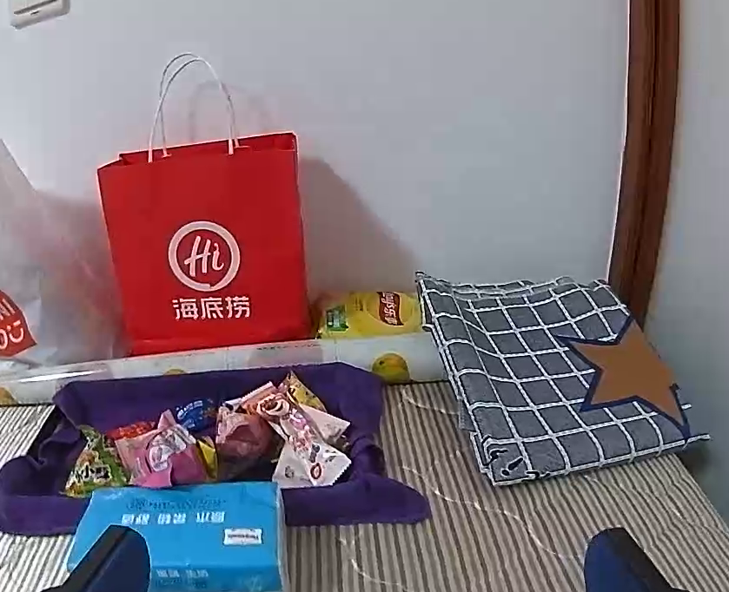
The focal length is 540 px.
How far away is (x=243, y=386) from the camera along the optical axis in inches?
22.73

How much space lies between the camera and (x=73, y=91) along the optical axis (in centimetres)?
59.0

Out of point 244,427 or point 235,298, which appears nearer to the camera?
point 244,427

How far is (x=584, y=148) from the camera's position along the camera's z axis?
0.687 metres

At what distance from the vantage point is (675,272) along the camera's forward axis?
64.7cm

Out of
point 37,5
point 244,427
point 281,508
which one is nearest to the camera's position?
point 281,508

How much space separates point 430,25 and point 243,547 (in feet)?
1.997

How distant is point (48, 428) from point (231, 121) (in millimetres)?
421

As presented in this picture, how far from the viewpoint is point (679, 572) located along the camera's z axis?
0.336 m

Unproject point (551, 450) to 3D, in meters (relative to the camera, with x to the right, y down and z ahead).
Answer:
(0.172, 0.138, 0.453)

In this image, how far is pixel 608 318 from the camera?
24.47 inches

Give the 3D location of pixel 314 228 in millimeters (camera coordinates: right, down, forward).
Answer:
(-65, -90, 705)

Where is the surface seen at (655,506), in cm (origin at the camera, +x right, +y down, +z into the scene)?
(27.1, 18.5, 41.2)

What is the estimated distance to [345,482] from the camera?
0.405 meters

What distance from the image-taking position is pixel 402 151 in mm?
675

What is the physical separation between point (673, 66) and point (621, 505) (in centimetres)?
55.9

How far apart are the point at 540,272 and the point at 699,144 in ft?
1.002

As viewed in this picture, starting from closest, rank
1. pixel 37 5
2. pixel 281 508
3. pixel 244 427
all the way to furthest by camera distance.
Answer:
pixel 281 508 < pixel 244 427 < pixel 37 5

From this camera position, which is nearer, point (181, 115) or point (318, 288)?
point (181, 115)

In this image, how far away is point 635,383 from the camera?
1.751ft

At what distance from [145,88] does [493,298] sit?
519 millimetres

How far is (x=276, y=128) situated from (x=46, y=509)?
1.652 feet
